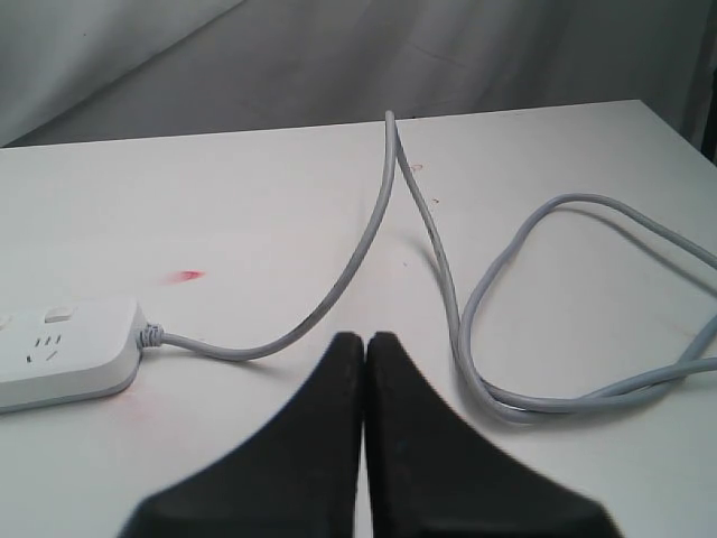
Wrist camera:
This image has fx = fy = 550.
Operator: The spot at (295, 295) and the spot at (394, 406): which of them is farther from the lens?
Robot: spot at (295, 295)
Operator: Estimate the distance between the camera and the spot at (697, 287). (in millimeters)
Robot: 392
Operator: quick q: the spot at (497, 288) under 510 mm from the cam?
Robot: yes
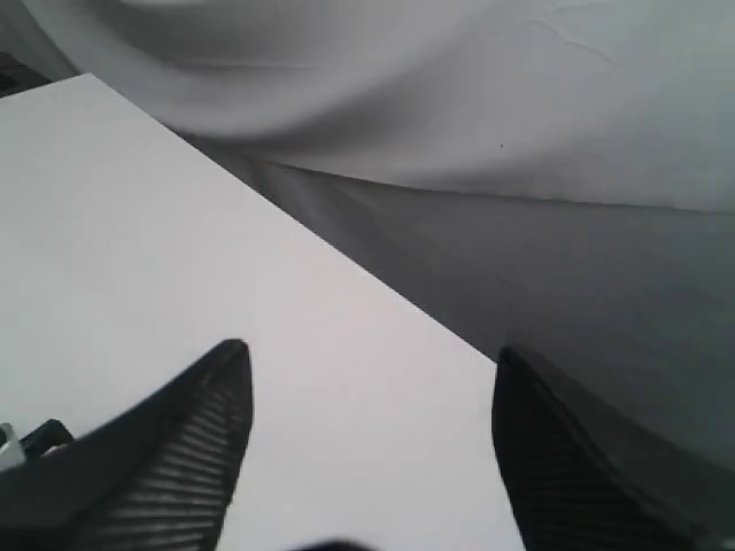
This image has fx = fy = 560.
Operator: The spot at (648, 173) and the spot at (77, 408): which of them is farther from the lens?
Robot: spot at (648, 173)
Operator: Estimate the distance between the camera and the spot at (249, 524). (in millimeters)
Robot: 447
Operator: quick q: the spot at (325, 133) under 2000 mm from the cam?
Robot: yes
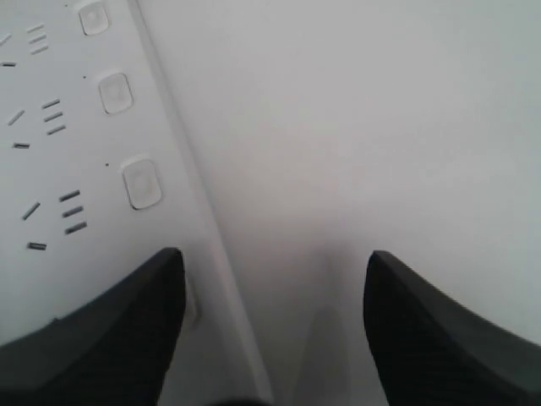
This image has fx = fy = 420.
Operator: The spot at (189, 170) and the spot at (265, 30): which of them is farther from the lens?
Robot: spot at (265, 30)
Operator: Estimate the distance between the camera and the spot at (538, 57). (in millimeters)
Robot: 169
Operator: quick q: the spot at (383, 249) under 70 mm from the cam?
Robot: no
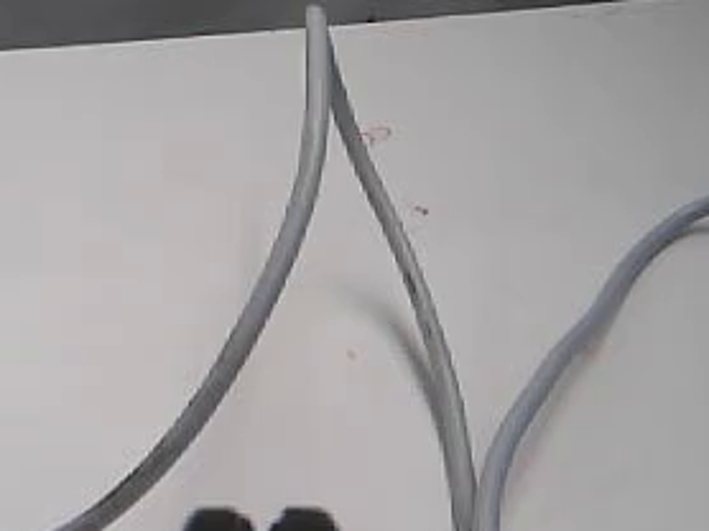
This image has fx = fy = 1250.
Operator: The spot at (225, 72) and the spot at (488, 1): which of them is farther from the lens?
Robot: spot at (488, 1)
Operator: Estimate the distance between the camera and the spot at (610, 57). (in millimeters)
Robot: 641
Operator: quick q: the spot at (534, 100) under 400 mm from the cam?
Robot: no
